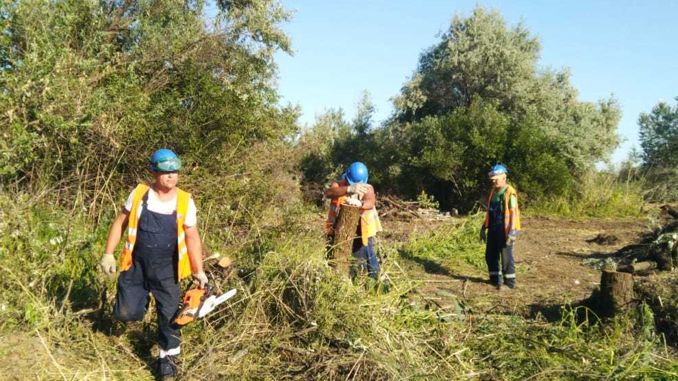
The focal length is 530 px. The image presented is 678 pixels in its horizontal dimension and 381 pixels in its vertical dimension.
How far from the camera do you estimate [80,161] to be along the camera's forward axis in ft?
24.3

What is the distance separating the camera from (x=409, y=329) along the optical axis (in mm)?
4524

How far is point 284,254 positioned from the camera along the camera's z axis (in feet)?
16.1

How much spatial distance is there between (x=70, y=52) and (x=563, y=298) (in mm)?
7803

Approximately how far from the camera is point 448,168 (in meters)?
15.9

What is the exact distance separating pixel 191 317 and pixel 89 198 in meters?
4.21

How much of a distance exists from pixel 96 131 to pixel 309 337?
17.2 feet

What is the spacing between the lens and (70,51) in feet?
27.1

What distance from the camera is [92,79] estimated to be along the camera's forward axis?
8.05 metres

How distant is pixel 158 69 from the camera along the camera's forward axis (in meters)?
9.74

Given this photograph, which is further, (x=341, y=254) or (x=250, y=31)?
(x=250, y=31)

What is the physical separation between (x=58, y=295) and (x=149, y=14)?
8.71m

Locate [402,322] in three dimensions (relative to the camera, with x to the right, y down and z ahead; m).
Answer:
(0.53, 1.13, 4.55)

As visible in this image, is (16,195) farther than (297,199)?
No

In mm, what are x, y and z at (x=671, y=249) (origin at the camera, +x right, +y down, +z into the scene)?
(4611, 822, 7651)

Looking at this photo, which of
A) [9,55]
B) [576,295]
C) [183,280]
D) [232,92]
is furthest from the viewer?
[232,92]

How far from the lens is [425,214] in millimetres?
12785

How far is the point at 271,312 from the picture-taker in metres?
4.49

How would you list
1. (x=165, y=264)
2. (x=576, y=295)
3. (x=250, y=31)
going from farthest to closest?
(x=250, y=31)
(x=576, y=295)
(x=165, y=264)

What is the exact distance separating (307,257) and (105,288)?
183cm

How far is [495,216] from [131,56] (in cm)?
716

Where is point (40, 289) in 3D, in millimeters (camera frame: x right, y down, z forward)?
(-2546, 848, 4363)

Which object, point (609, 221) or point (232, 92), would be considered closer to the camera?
point (232, 92)
